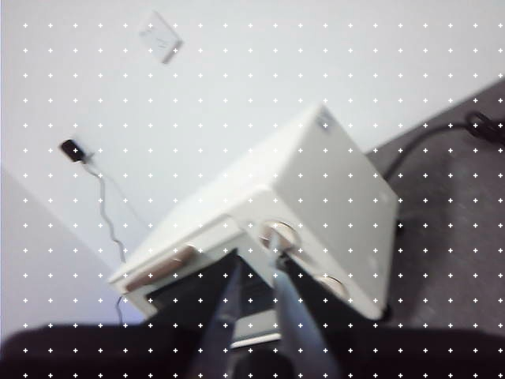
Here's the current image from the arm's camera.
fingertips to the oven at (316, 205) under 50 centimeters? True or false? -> true
